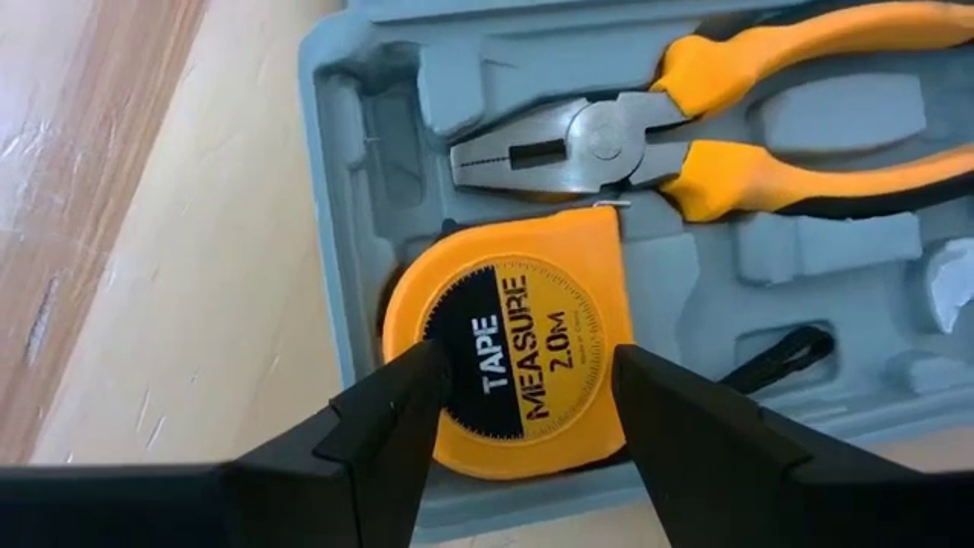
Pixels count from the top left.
How deep is the orange-handled pliers relative to the fingertips, in the gripper's pointing direction? Answer in a sentence. Answer: Projected onto the approach axis, the distance from the fingertips to the orange-handled pliers comes to 2.6 cm.
Is the orange-handled pliers left or right of the gripper, and by how much? Answer in a sentence. Answer: Laterally, the orange-handled pliers lie away from the gripper tips by 0.9 cm right.
Quick one: fingertip distance to the tape measure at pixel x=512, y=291? Answer in a sentence. Answer: Measured from the fingertips, the tape measure is 1.7 cm away.
